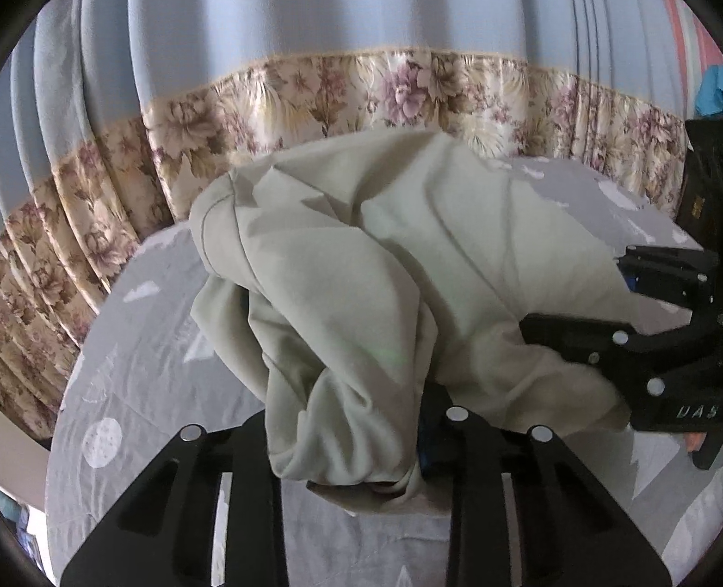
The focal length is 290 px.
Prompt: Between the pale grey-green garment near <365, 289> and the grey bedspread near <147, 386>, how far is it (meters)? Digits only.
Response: 0.25

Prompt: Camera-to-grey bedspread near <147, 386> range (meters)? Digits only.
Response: 0.20

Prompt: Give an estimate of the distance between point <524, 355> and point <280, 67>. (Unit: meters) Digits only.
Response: 0.52

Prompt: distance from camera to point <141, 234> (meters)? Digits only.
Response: 0.47

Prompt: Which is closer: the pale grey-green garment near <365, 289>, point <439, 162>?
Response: pale grey-green garment near <365, 289>

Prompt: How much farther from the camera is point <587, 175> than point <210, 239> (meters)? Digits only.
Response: 0.33

